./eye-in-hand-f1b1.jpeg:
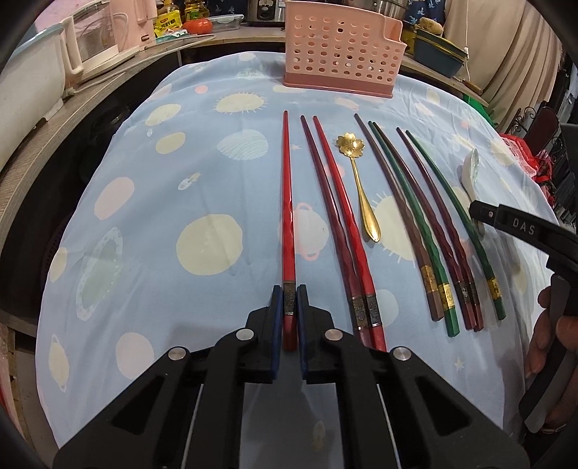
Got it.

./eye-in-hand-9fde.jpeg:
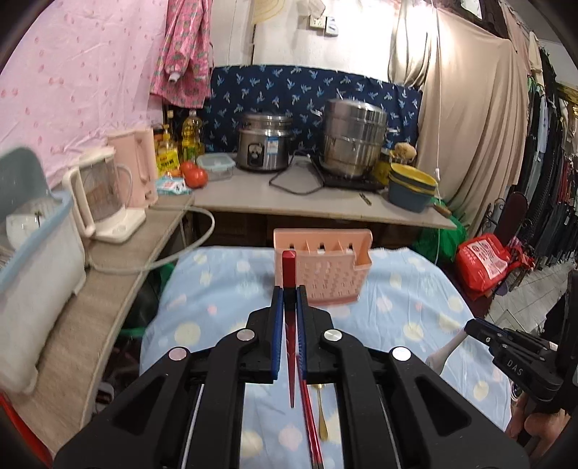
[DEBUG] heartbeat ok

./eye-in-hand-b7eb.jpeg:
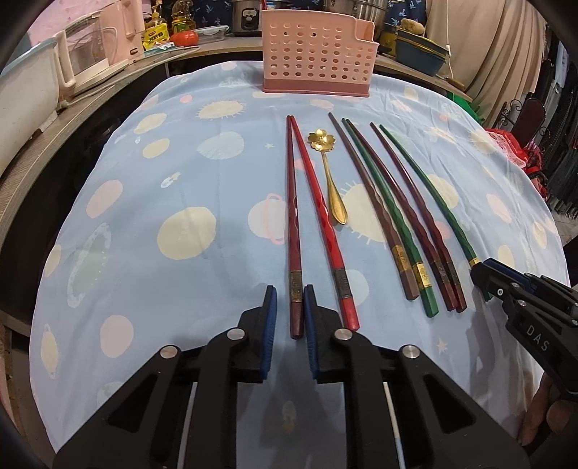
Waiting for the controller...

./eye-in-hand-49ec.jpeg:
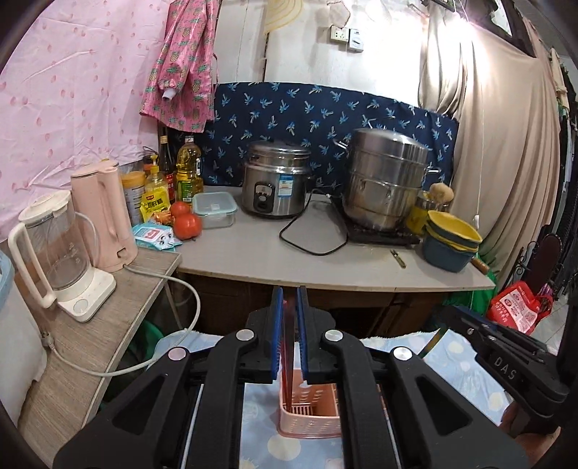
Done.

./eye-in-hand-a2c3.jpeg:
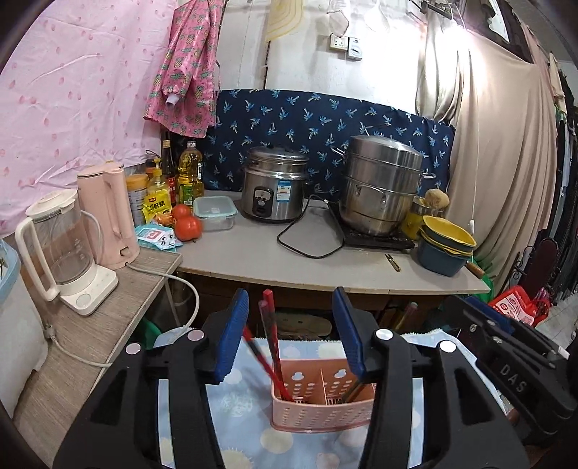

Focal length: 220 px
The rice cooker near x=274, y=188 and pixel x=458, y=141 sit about 0.882 m from each other.
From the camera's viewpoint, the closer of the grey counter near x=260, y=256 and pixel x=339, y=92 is the grey counter near x=260, y=256.
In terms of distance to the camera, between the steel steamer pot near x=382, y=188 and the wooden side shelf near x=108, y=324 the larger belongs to the steel steamer pot.
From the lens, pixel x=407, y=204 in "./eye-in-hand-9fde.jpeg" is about 0.818 m away.
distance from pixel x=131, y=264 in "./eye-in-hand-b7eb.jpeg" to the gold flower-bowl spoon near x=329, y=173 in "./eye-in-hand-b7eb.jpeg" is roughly 0.178 m
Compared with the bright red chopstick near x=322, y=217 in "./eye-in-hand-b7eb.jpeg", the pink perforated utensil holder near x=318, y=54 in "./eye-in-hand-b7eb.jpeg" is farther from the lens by 0.095 m.
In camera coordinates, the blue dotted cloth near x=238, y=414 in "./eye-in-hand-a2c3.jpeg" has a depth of 0.261 m.
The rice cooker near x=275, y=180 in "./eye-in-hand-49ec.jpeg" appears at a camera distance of 0.723 m.
